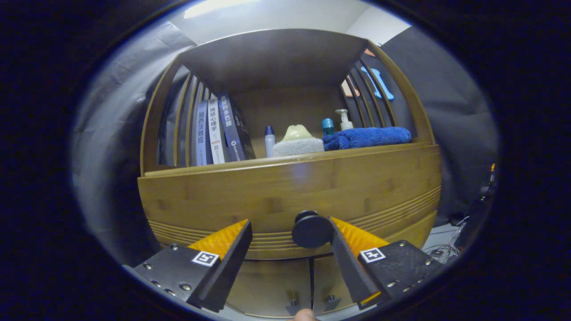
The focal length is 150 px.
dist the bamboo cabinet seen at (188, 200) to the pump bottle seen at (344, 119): 0.506 metres
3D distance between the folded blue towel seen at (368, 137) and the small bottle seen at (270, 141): 0.288 metres
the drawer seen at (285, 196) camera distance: 0.153 metres
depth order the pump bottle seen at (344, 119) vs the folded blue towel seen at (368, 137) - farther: the pump bottle
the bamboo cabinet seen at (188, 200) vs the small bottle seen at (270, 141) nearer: the bamboo cabinet
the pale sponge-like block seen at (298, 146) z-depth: 0.182 metres
